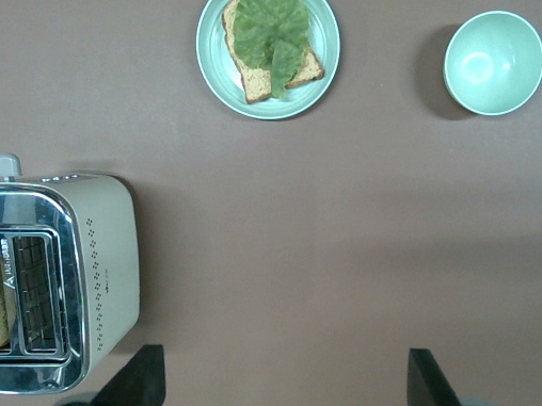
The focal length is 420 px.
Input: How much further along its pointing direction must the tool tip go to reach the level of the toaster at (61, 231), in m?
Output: approx. 0.289 m
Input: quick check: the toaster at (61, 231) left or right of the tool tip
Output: left
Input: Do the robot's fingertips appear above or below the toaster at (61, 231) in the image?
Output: below
